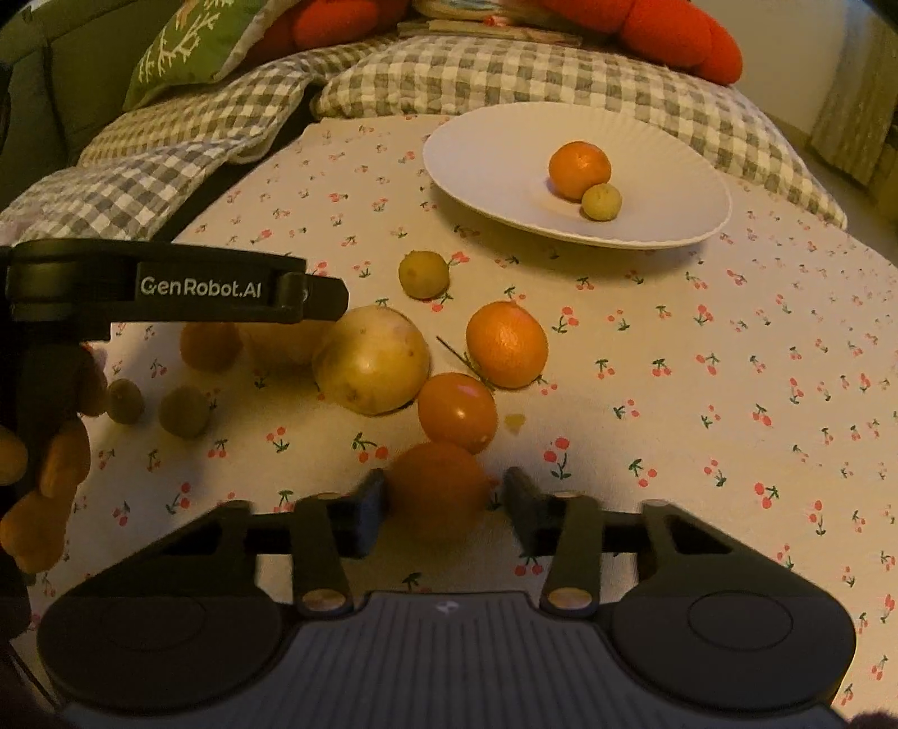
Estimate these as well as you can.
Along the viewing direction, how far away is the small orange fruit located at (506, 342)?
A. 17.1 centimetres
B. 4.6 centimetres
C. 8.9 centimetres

A

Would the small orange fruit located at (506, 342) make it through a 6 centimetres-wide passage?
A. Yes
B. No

A

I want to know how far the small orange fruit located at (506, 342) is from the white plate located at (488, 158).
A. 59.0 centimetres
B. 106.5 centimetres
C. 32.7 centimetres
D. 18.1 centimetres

D

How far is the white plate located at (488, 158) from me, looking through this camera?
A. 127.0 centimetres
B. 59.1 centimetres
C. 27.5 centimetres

C

